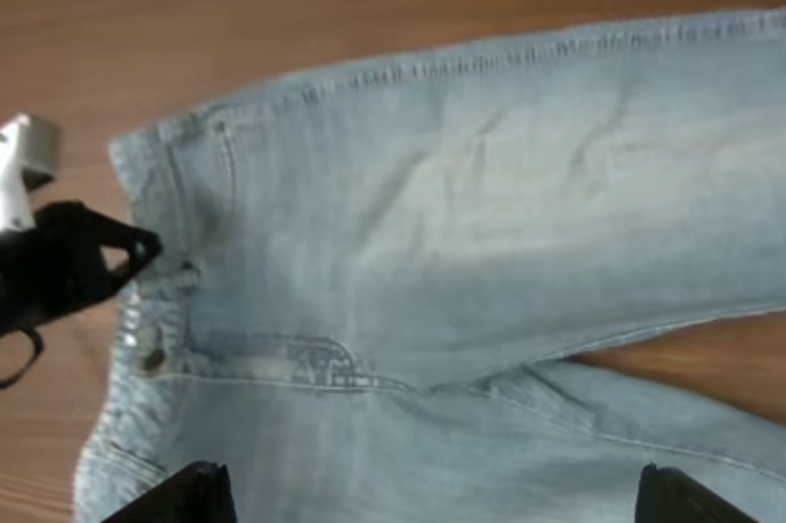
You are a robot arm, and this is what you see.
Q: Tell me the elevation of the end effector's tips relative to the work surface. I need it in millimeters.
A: 312
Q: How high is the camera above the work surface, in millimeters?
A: 409
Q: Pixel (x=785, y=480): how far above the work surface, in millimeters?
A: 0
